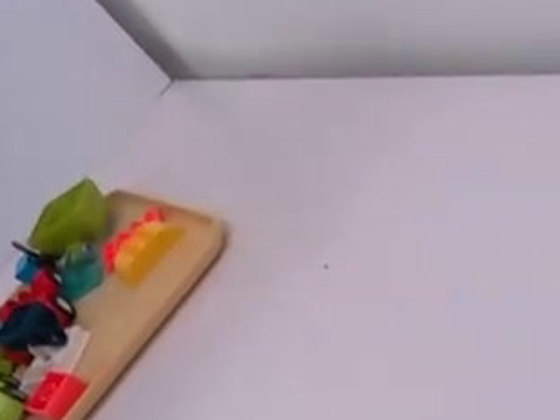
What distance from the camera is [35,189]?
0.866 meters

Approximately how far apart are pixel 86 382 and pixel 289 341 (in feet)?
0.593

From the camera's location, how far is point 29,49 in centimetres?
85.1

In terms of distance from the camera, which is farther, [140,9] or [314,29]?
[140,9]

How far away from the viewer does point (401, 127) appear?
0.522 meters

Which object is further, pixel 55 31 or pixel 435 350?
pixel 55 31

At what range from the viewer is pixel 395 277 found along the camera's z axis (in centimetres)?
41.3

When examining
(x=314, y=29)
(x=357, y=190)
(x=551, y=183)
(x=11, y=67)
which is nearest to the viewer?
(x=551, y=183)

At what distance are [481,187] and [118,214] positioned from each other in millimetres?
415

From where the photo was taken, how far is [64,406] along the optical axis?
0.521m

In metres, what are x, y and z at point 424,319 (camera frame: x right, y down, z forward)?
(0.078, 0.059, 0.374)

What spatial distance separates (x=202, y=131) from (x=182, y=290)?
0.264 metres

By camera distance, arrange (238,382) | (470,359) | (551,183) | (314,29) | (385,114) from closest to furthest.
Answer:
(470,359)
(551,183)
(238,382)
(385,114)
(314,29)

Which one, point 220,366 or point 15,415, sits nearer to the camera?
point 220,366

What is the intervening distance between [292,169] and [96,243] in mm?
228

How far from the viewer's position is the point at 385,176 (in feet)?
1.616

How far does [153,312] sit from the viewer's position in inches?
21.28

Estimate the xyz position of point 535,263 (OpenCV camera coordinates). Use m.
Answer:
(0.131, 0.027, 0.350)

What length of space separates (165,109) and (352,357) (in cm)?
56.4

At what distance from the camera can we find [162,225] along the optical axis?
619 mm

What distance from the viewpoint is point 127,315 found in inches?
22.90

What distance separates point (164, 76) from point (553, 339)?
2.390ft

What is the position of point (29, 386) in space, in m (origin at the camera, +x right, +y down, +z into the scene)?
(-0.187, 0.135, 0.570)
